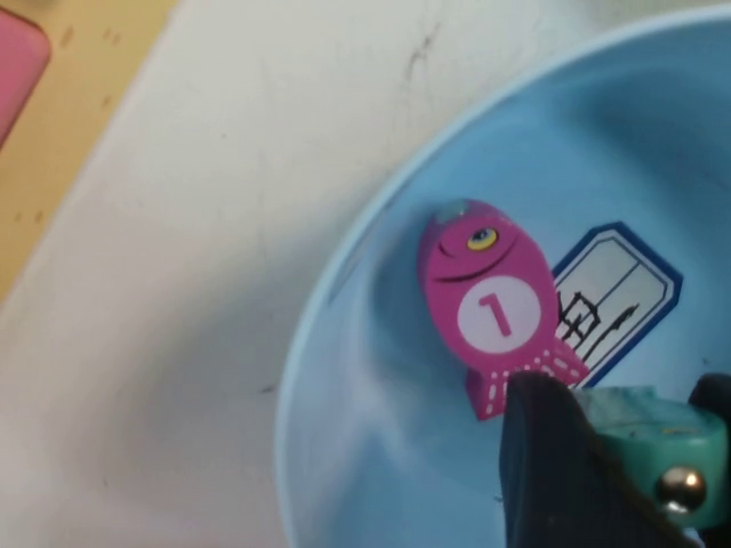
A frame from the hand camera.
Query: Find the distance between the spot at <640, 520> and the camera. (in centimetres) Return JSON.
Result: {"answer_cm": 6.9}
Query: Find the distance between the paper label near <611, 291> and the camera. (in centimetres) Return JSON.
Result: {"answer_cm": 13.7}
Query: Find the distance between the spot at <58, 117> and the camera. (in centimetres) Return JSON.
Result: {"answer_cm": 12.6}
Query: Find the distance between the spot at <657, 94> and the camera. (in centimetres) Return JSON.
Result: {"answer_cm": 11.4}
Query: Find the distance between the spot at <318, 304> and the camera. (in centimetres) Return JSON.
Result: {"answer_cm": 10.2}
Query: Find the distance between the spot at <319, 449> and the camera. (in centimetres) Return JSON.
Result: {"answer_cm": 12.2}
